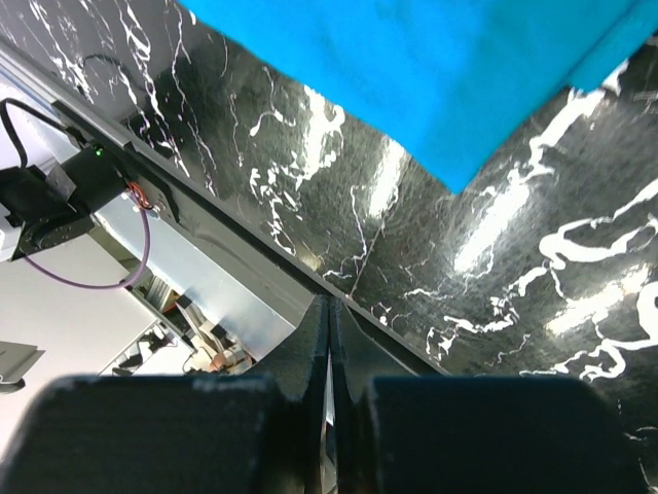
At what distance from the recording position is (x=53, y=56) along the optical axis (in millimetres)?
385

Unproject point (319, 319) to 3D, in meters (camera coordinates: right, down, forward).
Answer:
(-0.004, 0.019, 0.116)

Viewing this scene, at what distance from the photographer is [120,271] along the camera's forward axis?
231.5cm

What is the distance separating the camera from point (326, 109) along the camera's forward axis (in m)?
0.198

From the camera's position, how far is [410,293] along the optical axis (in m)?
0.271

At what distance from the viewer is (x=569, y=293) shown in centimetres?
18.1

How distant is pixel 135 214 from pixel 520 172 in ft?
2.055

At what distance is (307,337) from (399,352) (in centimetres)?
26.7

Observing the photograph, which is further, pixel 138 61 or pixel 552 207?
pixel 138 61

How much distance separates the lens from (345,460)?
0.061 meters

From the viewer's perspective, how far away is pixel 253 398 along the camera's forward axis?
3.3 centimetres

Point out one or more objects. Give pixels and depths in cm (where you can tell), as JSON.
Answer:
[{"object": "teal shirt", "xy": [452, 72], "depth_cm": 12.9}, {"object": "metal rail", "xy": [196, 268]}]

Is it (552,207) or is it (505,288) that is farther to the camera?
(505,288)

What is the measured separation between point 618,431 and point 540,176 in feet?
0.450

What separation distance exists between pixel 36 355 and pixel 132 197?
2.164ft

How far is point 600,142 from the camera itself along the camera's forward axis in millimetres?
128

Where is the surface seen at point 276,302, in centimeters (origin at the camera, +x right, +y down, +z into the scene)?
(-6.6, 5.8, 46.7)

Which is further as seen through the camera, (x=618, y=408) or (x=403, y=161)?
(x=618, y=408)
